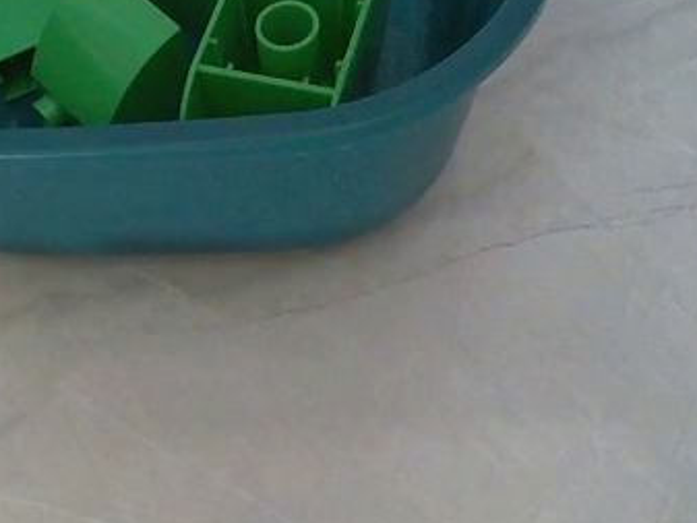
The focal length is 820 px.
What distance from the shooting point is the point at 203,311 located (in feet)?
0.63

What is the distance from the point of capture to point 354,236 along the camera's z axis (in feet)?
0.66

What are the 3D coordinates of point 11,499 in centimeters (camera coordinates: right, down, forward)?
(-7.5, 5.3, 17.0)

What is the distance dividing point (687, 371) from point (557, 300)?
3.1cm

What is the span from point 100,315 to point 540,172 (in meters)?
0.11

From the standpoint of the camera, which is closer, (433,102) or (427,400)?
(433,102)

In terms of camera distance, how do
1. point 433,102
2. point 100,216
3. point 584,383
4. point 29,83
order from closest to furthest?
point 433,102 < point 100,216 < point 584,383 < point 29,83

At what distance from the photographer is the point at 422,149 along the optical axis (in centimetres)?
16.4

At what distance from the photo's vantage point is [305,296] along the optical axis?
0.19m

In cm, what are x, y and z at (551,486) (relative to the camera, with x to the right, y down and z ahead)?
(4.2, 4.7, 17.5)

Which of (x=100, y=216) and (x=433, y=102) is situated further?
(x=100, y=216)

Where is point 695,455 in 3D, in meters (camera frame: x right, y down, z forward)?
(0.071, 0.041, 0.179)

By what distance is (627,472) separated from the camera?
177mm

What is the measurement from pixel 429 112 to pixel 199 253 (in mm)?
80

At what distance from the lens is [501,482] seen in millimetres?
175

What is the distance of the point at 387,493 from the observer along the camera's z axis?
17.3 centimetres

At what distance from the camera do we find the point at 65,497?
170 millimetres

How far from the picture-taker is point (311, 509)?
0.17 m

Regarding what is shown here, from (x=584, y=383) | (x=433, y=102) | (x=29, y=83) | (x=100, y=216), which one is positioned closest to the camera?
(x=433, y=102)

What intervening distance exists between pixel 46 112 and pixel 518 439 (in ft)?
0.45

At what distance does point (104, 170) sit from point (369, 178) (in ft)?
0.17

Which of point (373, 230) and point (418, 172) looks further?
point (373, 230)

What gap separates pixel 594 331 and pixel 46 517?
0.13m
